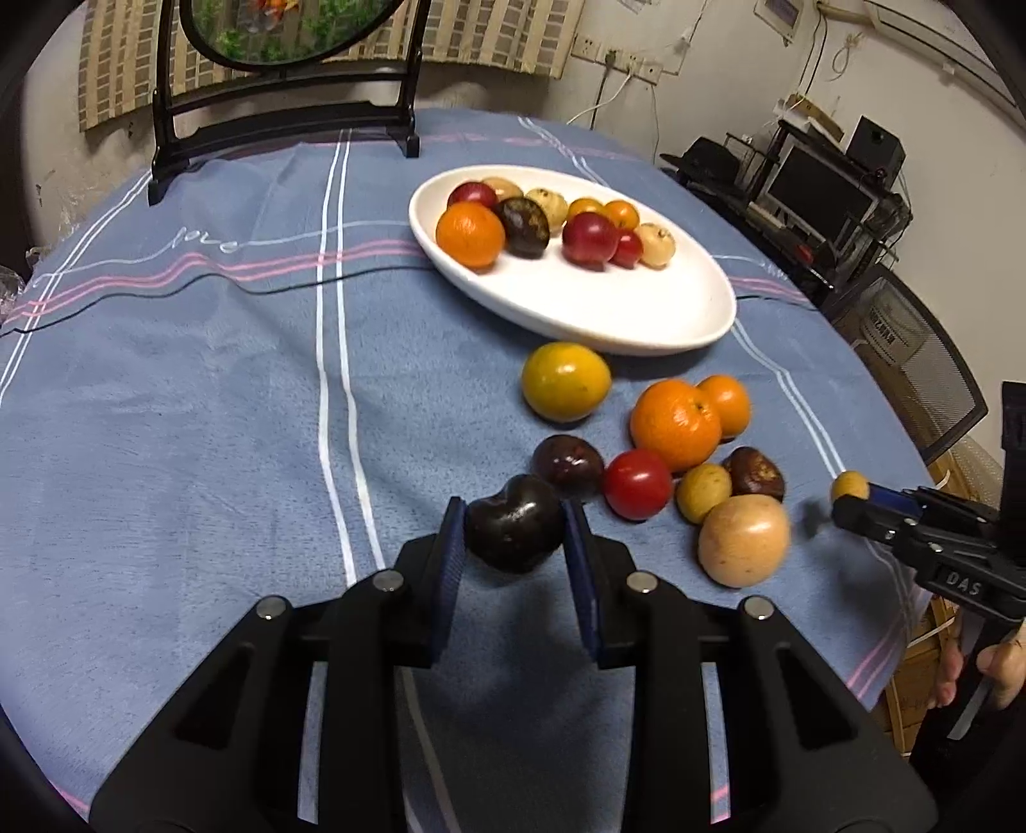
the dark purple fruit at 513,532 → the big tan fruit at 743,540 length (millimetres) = 97
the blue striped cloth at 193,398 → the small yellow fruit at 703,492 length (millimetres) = 248
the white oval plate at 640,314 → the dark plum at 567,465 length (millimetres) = 157
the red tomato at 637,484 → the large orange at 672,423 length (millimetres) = 35
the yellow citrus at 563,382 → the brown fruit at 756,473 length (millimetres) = 112
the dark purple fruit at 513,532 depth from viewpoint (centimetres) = 10.5
